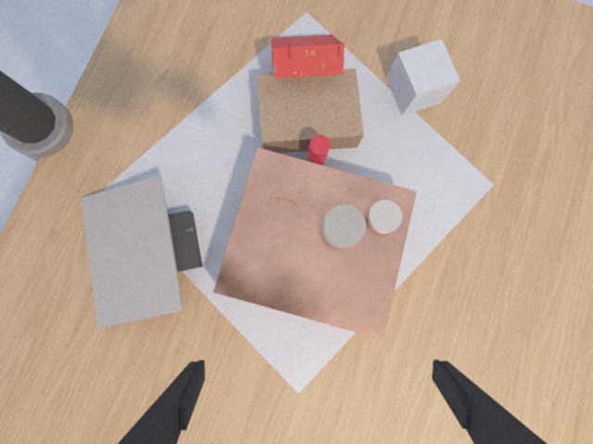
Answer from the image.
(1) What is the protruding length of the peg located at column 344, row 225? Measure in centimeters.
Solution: 2.2 centimetres
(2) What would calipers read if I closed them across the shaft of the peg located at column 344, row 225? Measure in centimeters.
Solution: 5.0 centimetres
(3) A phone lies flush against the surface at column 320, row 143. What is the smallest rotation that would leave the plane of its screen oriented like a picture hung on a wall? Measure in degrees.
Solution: 90°
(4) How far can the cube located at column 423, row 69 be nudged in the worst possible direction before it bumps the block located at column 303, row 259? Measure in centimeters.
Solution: 12.9 centimetres
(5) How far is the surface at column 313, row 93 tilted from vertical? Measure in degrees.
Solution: 90°
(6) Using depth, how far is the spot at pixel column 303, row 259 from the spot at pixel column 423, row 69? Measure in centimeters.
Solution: 30.1 centimetres
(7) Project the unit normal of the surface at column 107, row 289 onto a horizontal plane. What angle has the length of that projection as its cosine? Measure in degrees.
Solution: 74°
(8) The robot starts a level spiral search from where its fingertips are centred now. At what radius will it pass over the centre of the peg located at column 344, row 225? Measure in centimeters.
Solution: 11.5 centimetres
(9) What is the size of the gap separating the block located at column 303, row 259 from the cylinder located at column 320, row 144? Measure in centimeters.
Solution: 0.6 centimetres
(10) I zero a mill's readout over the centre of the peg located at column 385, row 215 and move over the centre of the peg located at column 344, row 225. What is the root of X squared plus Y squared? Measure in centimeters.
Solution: 5.3 centimetres
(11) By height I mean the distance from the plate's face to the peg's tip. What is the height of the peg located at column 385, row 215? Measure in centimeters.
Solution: 1.1 centimetres
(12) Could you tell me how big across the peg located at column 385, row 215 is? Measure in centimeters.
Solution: 4.0 centimetres
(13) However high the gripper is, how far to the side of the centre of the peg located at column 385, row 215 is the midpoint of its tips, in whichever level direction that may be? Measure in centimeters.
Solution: 15.8 centimetres
